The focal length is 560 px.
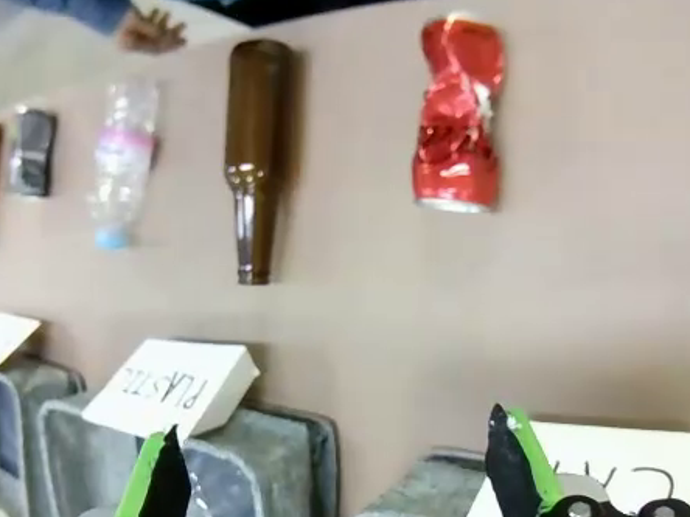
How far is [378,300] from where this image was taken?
41.5cm

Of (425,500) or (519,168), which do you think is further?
(519,168)

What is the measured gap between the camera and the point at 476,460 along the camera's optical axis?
0.37 meters

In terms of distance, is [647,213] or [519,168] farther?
[519,168]

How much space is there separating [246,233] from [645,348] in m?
0.30

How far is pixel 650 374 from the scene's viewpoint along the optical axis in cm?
31.8

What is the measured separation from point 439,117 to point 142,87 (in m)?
0.32

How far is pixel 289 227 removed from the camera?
45.5 centimetres

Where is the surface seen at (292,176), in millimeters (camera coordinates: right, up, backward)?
(-42, 67, -455)

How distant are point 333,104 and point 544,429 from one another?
285 millimetres

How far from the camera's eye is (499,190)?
14.62 inches

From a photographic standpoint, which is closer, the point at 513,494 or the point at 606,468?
the point at 513,494

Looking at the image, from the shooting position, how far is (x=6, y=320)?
2.129ft

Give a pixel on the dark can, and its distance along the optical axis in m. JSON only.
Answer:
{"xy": [31, 151], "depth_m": 0.608}

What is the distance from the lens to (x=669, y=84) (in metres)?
0.31

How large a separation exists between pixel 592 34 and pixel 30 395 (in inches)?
24.24

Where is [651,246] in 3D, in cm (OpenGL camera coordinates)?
(19.2, 1.1, -32.1)

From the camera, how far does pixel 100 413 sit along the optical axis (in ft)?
1.42
